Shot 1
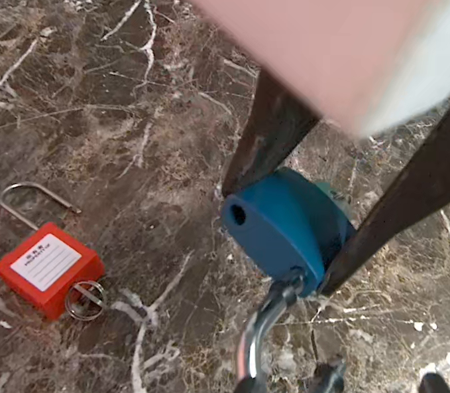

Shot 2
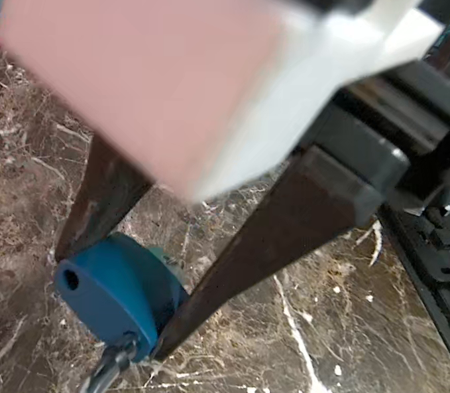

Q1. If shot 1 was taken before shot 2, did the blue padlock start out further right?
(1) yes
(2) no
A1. 1

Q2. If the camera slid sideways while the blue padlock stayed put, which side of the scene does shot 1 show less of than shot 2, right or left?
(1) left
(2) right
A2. 2

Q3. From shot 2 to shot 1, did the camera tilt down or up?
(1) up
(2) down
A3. 2

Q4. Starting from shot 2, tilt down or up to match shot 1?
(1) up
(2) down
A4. 2

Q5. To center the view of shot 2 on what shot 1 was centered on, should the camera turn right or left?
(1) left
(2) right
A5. 1

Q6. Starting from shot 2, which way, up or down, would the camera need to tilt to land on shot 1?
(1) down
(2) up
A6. 1

